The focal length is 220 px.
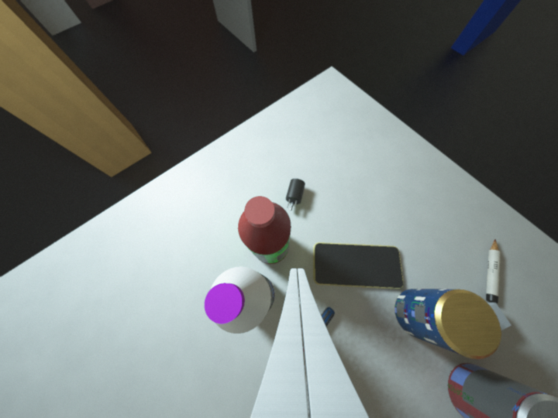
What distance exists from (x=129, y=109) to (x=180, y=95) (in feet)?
1.364

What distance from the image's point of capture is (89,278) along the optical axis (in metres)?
0.387

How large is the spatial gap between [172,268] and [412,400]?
1.410 ft

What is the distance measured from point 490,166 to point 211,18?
269.5 cm

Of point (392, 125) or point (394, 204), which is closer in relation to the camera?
point (394, 204)

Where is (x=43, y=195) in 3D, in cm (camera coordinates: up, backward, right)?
(9.3, -149.2, -162.4)

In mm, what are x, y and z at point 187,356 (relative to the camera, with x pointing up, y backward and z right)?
(-233, -343, -145)

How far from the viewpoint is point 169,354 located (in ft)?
1.129

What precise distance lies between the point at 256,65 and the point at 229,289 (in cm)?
214.9

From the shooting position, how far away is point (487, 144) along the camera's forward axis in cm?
155.1

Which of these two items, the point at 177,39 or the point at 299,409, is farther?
the point at 177,39

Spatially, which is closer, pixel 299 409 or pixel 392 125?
pixel 299 409

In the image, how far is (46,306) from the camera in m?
0.373

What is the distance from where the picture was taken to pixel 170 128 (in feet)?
5.460

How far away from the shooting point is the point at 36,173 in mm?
1552

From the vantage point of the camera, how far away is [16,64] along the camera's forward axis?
872 millimetres

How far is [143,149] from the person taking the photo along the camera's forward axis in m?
1.523

